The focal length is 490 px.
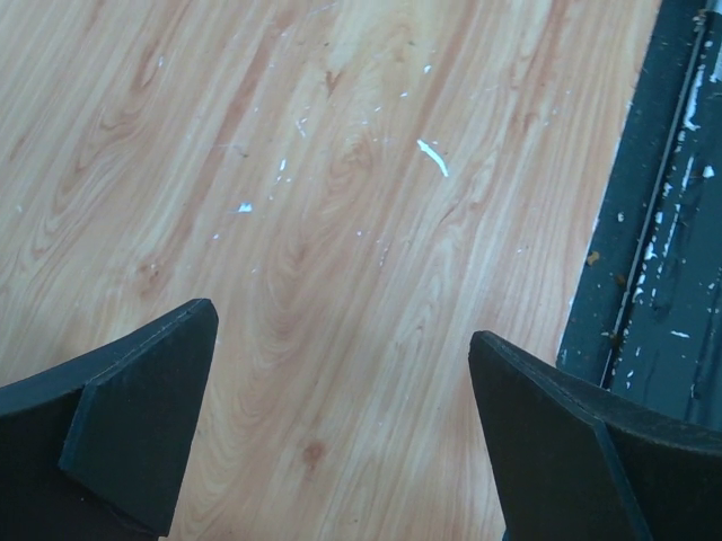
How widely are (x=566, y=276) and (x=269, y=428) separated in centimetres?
20.6

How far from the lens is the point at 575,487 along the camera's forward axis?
8.2 centimetres

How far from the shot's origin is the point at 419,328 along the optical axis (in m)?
0.30

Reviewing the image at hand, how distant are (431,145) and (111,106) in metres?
0.26

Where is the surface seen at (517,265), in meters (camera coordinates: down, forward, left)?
(-0.003, 0.308, -0.097)

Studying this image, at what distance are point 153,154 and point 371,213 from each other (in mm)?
179

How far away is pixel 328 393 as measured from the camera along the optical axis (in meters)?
0.30

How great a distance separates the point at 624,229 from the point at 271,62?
0.28m

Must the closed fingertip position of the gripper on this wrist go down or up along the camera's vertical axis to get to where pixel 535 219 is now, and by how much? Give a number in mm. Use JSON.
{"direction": "up", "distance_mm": 53}

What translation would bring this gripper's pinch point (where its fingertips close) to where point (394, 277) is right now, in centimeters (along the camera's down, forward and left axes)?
(-1.5, 16.7, -3.0)

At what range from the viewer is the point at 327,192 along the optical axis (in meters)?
0.34

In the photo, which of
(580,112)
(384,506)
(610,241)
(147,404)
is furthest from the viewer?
(580,112)

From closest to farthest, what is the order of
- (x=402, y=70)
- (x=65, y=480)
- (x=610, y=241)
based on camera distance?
1. (x=65, y=480)
2. (x=610, y=241)
3. (x=402, y=70)

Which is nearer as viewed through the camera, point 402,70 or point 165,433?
point 165,433

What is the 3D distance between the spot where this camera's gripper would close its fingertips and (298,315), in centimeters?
17.2

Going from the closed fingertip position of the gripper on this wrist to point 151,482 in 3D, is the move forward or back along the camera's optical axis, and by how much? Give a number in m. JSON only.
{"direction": "back", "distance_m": 0.043}

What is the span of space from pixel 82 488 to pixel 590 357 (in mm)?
279

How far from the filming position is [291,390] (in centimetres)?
30.5

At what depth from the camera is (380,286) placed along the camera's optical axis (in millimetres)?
316

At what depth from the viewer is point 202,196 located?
13.86 inches

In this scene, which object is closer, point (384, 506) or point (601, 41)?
point (384, 506)

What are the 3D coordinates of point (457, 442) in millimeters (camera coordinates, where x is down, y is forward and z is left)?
(100, 284, -56)

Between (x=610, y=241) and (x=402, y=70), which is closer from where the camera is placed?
(x=610, y=241)

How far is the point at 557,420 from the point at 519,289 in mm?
224

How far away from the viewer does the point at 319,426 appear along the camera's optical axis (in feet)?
0.97

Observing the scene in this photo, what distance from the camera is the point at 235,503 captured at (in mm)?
290

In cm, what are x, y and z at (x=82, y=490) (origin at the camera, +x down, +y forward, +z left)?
(3.6, 7.7, 4.6)
